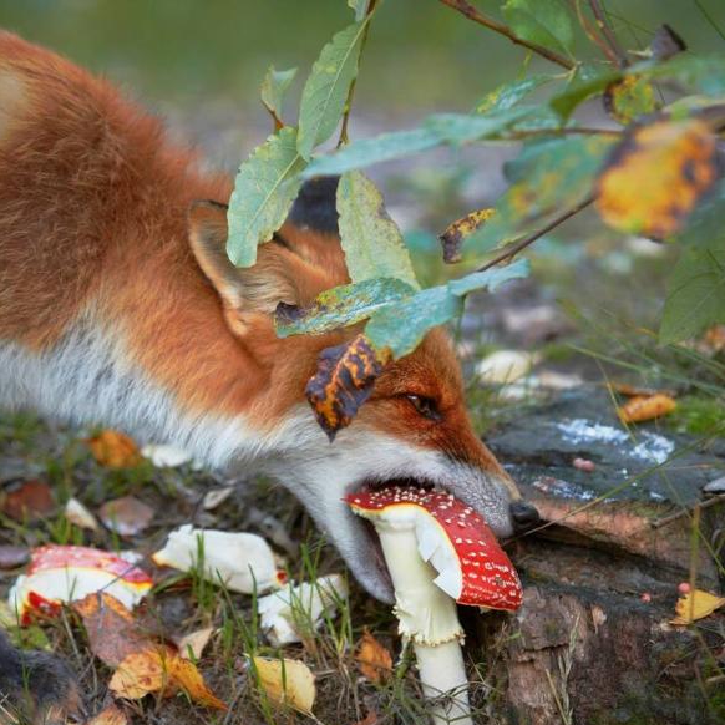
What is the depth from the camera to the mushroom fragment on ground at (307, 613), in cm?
306.4
